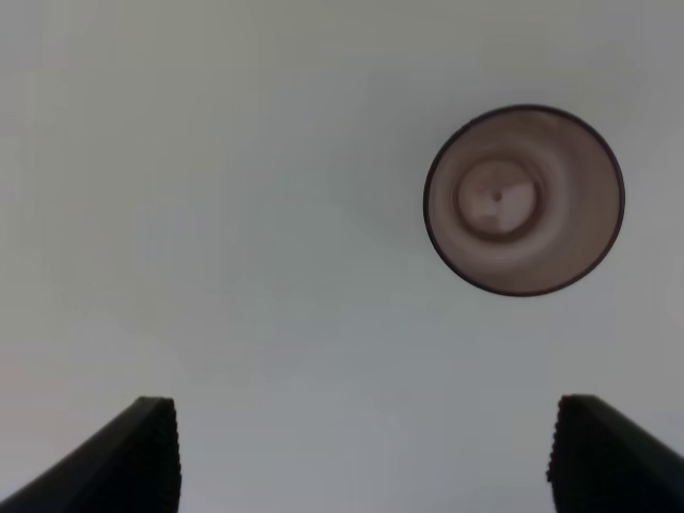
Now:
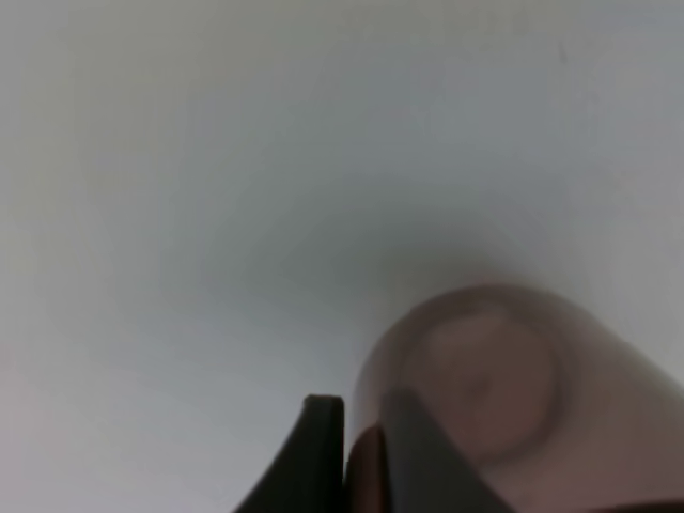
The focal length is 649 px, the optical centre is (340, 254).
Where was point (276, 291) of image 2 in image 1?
[401, 151]
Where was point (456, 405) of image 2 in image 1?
[489, 209]
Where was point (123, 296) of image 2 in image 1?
[331, 156]
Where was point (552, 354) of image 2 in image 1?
[536, 182]
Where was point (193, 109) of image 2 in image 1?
[367, 68]
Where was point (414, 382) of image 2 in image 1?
[467, 196]
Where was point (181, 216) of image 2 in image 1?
[359, 117]
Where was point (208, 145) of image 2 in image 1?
[373, 84]
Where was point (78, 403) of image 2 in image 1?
[308, 209]
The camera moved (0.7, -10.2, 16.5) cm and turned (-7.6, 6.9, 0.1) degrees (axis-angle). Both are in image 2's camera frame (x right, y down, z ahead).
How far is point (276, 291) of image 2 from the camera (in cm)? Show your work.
Same point in image 1: (401, 151)
Lens distortion: small
Corrected for the turn = (401, 151) rotated by (7.6, -6.9, -0.1) degrees = (323, 61)
Shift in y = 61 - 291 = -230 px
Pixels from centre = 61 - 254 = -193 px
Depth = (focal length * move down - pixels from centre * move ahead) / shift = (649 * (-10.2) - (-193) * 16.5) / (-230) = (-6619.8 - (-3184.5)) / (-230) = -3435.3 / (-230) = 14.9 cm
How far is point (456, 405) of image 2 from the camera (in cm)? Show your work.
Same point in image 1: (489, 209)
Lens distortion: small
Corrected for the turn = (489, 209) rotated by (7.6, -6.9, -0.1) degrees = (410, 123)
Shift in y = 123 - 405 = -282 px
Pixels from centre = 123 - 254 = -131 px
Depth = (focal length * move down - pixels from centre * move ahead) / shift = (649 * (-10.2) - (-131) * 16.5) / (-282) = (-6619.8 - (-2161.5)) / (-282) = -4458.3 / (-282) = 15.8 cm
